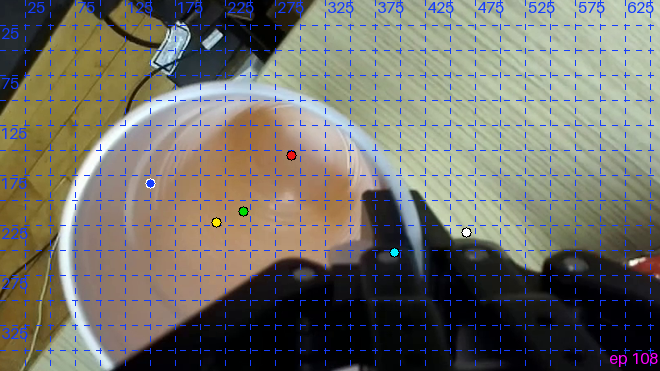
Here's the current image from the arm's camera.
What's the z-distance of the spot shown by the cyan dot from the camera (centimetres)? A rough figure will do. 13cm
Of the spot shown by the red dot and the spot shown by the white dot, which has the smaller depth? The spot shown by the red dot
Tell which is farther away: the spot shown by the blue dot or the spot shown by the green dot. The spot shown by the green dot
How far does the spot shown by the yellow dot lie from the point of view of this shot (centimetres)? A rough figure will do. 24cm
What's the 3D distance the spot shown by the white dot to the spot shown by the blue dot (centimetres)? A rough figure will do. 18cm
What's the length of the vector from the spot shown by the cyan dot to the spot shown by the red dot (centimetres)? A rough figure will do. 14cm
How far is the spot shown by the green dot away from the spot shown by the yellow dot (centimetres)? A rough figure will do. 2cm
